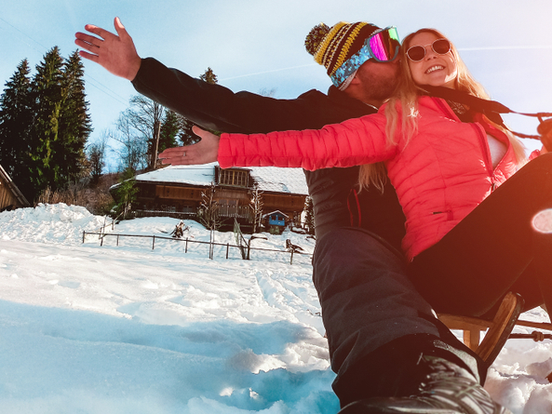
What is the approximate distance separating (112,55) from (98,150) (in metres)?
52.1

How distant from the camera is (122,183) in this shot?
29542 mm

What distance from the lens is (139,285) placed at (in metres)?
3.60

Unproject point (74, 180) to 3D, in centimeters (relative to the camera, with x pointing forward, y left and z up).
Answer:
(4059, 1630, 201)

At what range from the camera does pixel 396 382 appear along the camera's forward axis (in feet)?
3.52

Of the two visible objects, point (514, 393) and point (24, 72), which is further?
point (24, 72)

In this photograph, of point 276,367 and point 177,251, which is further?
point 177,251

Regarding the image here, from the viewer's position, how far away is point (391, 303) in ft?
4.26

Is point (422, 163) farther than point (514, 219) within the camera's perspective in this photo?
Yes

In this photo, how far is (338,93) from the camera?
2138mm

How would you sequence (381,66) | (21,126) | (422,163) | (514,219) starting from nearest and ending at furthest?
(514,219) < (422,163) < (381,66) < (21,126)

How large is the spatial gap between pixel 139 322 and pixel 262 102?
1128 millimetres

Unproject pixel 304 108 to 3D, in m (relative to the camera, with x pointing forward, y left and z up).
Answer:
(2.05, -0.13, 0.42)

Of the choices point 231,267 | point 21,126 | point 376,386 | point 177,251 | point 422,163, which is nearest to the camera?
point 376,386

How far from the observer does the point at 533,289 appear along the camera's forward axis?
1570 millimetres

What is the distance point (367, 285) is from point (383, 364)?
1.00ft

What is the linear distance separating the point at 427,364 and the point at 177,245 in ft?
62.9

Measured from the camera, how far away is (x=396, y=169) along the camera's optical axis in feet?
5.78

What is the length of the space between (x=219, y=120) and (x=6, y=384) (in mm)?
1171

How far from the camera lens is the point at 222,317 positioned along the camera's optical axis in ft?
9.01

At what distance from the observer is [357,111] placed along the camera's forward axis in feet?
6.85

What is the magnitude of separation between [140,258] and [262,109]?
791 cm

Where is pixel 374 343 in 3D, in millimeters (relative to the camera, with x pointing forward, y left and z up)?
(1190, -267, -369)
